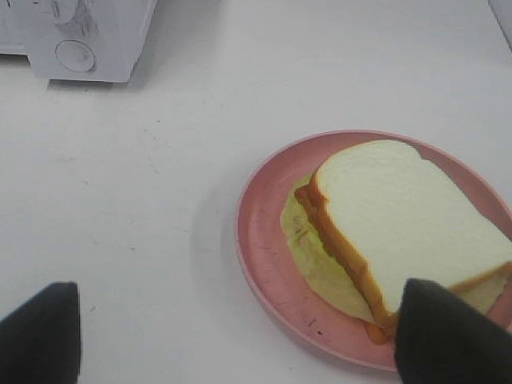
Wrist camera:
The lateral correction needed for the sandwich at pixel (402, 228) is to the right.
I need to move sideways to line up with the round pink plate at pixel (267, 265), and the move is 1.1 inches to the right.
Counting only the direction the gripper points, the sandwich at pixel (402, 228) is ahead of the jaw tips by 9.1 inches.
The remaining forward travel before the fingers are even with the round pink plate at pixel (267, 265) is 10.0 inches.
